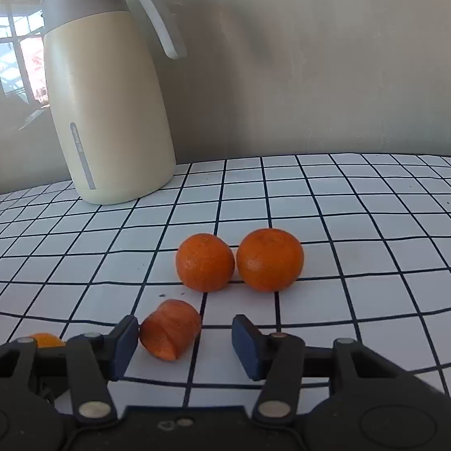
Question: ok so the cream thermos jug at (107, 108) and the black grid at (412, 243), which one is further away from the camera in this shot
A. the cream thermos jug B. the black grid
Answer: A. the cream thermos jug

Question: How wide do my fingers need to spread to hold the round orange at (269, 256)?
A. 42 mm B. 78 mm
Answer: A. 42 mm

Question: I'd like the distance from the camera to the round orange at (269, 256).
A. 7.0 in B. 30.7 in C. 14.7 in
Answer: A. 7.0 in

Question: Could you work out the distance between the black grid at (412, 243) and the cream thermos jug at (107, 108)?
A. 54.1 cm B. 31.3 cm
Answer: B. 31.3 cm

